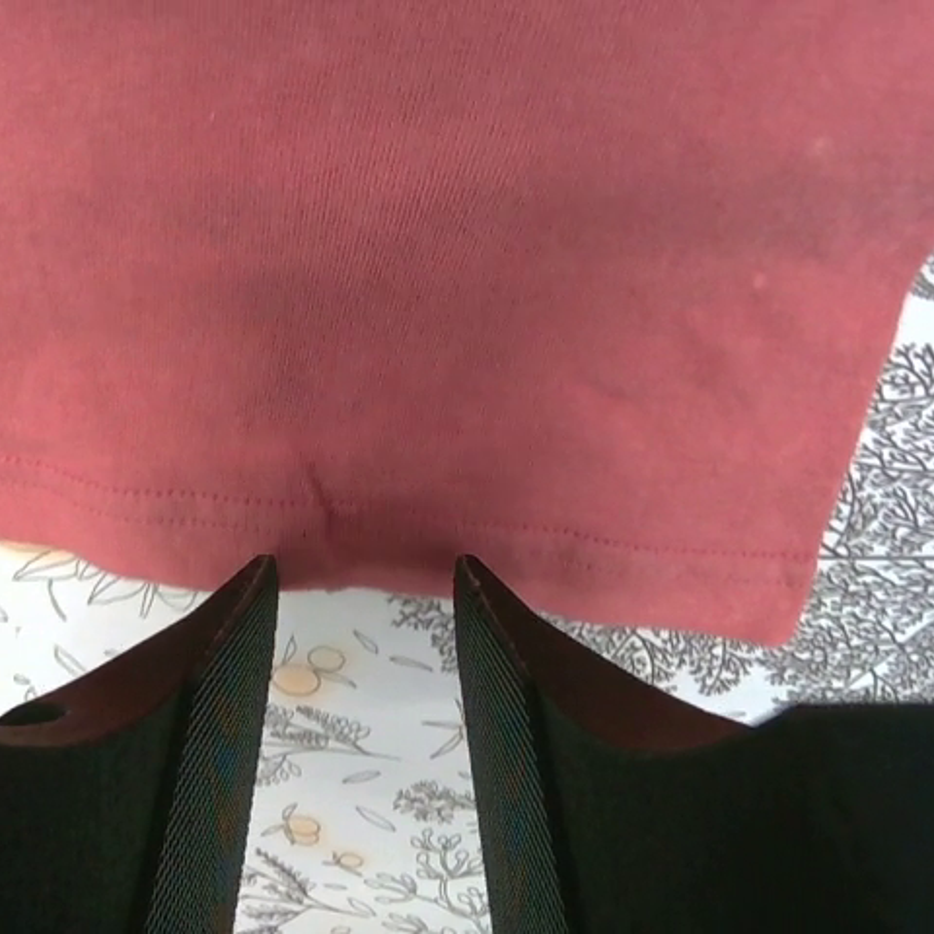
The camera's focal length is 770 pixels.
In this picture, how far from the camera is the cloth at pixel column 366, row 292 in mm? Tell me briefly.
About 124 mm.
